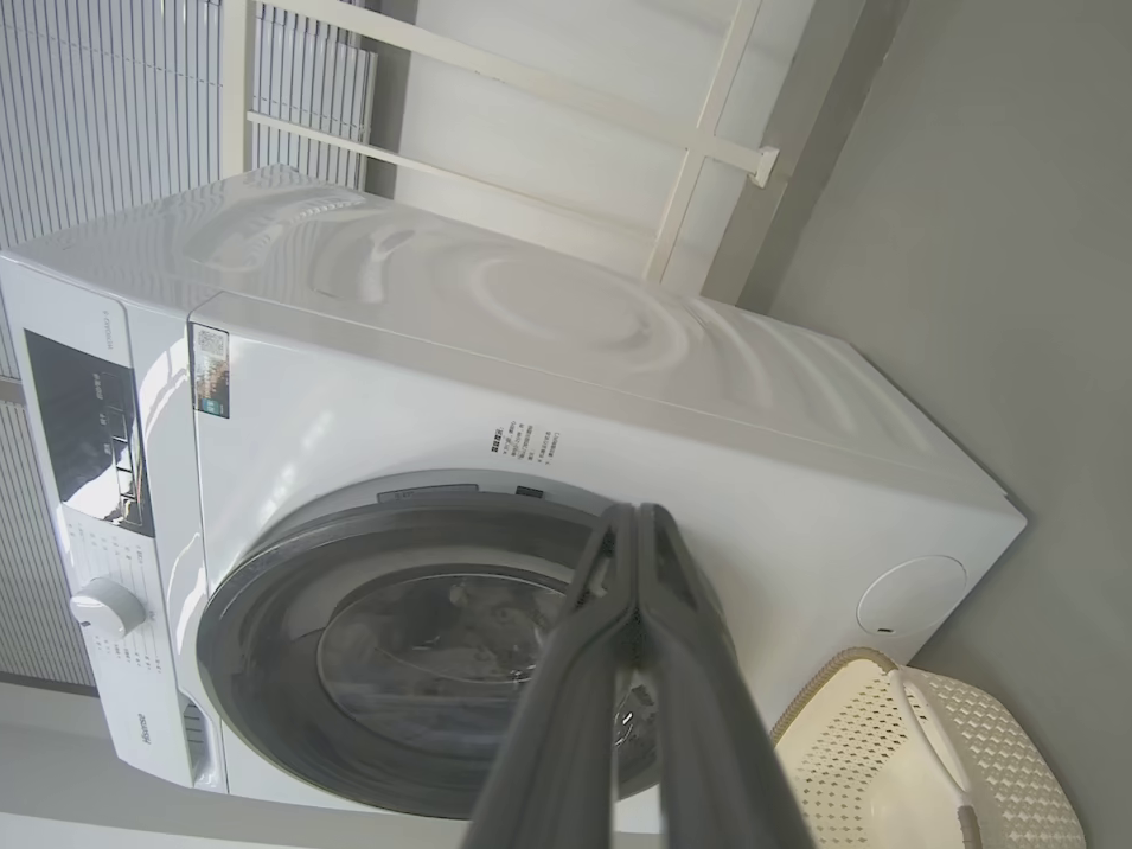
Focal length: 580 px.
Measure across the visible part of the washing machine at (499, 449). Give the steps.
True size ~ 93.0 cm
Edge pixels: (69, 585), (843, 342)
Apparent size = sqrt((843 - 69)**2 + (585 - 342)**2) = 811 px
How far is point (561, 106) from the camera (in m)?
1.176
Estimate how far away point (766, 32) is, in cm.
117.2
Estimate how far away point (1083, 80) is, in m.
0.582
